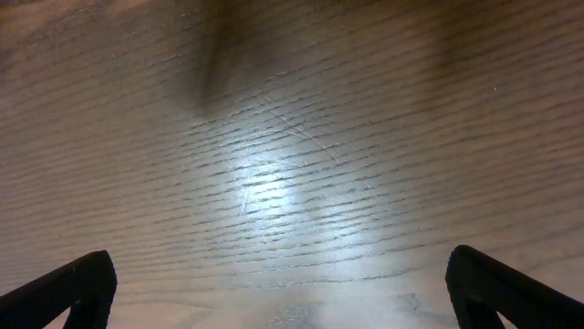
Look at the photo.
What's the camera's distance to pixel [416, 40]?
Roughly 11.2 centimetres.
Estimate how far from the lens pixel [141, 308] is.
Roughly 21.3 centimetres.
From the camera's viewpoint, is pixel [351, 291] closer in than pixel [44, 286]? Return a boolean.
False
